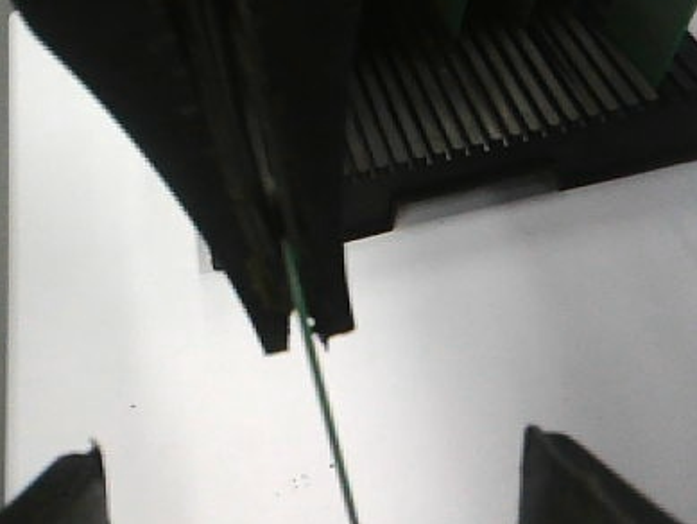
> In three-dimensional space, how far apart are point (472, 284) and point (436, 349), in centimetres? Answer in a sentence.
The straight-line distance between point (472, 284) and point (436, 349) is 3.9 cm.
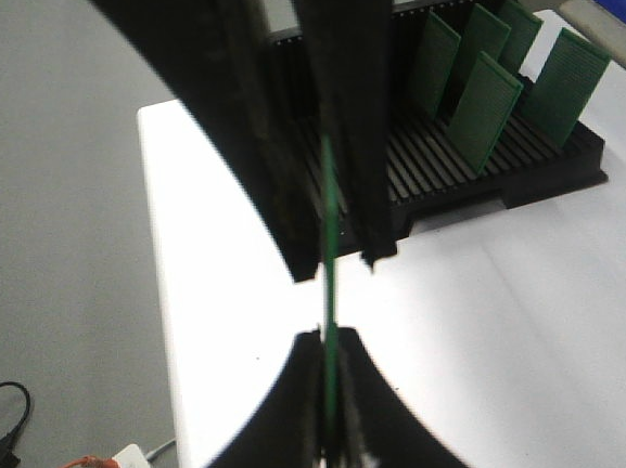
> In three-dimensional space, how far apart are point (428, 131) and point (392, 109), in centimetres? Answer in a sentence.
The straight-line distance between point (428, 131) and point (392, 109) is 4.5 cm.
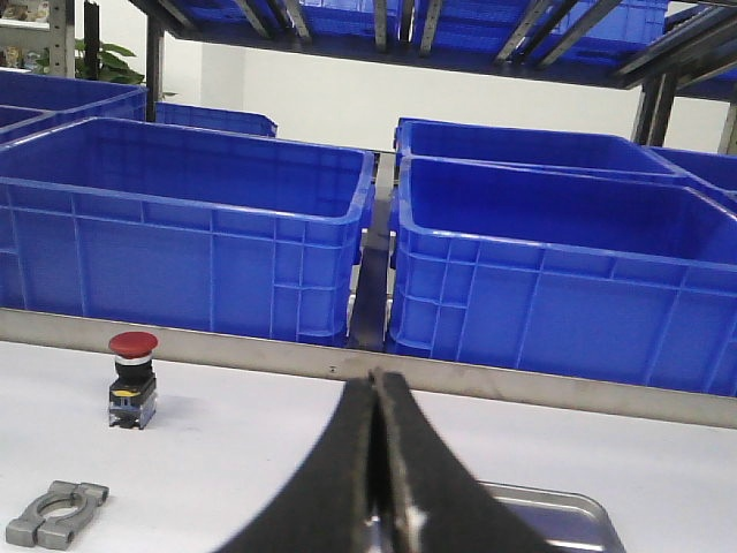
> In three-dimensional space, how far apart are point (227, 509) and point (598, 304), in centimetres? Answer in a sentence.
The straight-line distance between point (227, 509) and point (598, 304) is 39.2 cm.
